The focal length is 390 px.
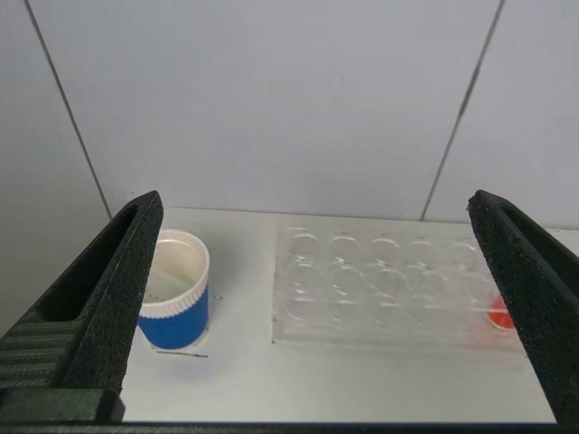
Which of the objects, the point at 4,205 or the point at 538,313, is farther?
the point at 4,205

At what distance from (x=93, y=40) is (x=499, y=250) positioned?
379 mm

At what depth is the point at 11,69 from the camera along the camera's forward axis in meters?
0.371

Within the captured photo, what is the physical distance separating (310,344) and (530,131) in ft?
1.017

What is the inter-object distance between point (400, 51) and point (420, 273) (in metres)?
0.211

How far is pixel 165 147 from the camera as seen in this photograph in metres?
0.430

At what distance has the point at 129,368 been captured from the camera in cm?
35.5

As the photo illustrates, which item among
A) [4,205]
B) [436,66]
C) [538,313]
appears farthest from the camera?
[4,205]

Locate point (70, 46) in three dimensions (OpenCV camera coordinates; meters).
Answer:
(-0.203, -0.158, 0.354)

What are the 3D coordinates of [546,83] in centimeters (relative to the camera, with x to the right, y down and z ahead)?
(24.0, -12.4, 36.2)

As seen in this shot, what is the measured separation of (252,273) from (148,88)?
22.1cm

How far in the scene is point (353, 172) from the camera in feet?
1.458

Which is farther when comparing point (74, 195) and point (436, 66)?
point (74, 195)

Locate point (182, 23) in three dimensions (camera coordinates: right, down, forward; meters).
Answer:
(-0.094, -0.169, 0.336)

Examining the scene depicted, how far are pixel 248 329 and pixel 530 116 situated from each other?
352 millimetres

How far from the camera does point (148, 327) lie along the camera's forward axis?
32.1cm

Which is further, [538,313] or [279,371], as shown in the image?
[279,371]

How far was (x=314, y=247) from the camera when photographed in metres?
0.359

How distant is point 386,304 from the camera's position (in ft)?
1.256

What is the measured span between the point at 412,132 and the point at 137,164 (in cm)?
30.8

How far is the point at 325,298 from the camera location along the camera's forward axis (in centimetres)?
36.5

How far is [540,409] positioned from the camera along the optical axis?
0.338 metres

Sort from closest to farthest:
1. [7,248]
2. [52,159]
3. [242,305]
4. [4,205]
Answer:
[242,305] → [52,159] → [4,205] → [7,248]
